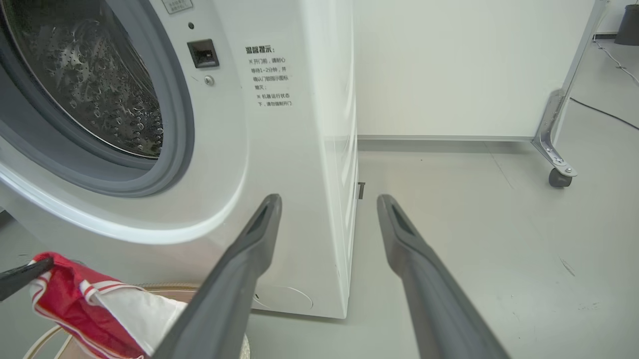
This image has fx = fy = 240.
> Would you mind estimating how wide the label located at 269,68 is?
around 3.2 centimetres
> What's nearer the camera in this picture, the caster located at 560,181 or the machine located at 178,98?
the machine
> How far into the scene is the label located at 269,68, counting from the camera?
around 18.6 centimetres
